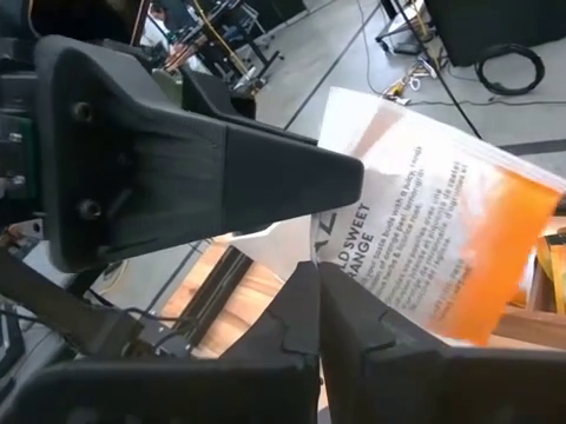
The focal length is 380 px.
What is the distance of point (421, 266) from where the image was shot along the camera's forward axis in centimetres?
11.7

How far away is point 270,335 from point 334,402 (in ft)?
0.100

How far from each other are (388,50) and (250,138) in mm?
3331

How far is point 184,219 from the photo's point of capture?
0.106 metres

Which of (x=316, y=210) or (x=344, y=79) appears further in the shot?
(x=344, y=79)

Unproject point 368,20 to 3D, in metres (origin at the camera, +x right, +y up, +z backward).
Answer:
(0.860, 1.925, -3.845)

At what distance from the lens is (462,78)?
217.3 centimetres

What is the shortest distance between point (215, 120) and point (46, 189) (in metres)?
0.048

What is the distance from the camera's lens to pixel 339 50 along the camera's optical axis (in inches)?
152.13

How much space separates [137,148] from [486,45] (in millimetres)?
2407

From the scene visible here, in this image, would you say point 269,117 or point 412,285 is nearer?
point 412,285

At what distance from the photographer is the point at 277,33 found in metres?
5.730

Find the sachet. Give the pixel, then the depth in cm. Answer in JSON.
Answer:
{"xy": [425, 226], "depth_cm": 11.5}

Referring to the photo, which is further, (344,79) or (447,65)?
(344,79)

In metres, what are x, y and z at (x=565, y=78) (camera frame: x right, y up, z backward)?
(1.248, 0.591, -1.687)

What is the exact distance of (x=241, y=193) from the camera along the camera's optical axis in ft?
0.336

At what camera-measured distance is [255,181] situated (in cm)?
10.2

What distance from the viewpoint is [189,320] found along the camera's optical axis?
0.659 meters
